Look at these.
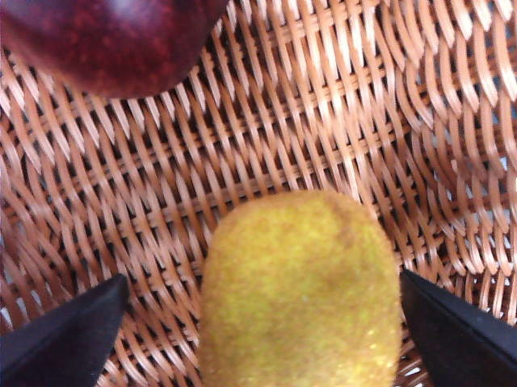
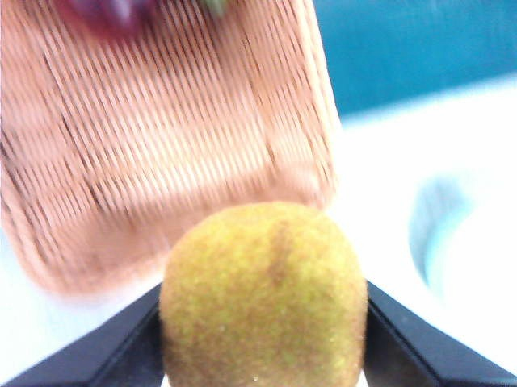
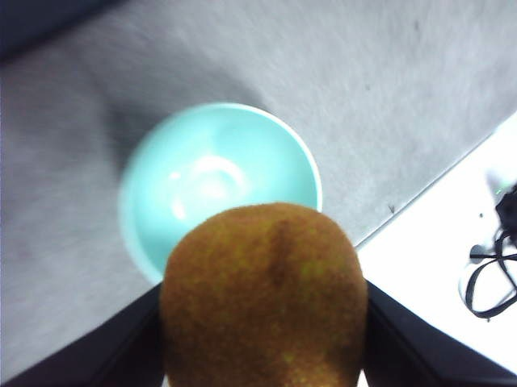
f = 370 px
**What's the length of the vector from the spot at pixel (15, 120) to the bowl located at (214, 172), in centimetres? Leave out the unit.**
13

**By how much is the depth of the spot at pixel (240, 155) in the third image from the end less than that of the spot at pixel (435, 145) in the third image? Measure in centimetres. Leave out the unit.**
21

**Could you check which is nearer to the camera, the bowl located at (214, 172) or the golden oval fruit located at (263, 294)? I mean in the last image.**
golden oval fruit

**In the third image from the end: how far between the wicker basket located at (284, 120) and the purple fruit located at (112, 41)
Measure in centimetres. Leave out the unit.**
7

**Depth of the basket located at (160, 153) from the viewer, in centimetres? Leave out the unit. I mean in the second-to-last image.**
26

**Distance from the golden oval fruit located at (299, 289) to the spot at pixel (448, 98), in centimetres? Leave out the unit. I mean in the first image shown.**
8

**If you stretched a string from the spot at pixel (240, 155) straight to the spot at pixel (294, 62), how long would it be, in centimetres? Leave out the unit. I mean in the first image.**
4

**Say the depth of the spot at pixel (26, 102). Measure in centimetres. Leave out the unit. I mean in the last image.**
24

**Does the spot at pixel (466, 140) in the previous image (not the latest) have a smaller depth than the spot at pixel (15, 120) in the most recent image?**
no

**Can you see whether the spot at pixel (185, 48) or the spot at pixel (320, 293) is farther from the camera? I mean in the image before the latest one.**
spot at pixel (185, 48)

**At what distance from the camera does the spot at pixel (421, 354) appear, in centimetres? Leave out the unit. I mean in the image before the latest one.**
7

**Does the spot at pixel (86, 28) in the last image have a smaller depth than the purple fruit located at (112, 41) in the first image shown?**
no

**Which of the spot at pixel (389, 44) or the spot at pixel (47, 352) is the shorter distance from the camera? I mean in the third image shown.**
spot at pixel (47, 352)

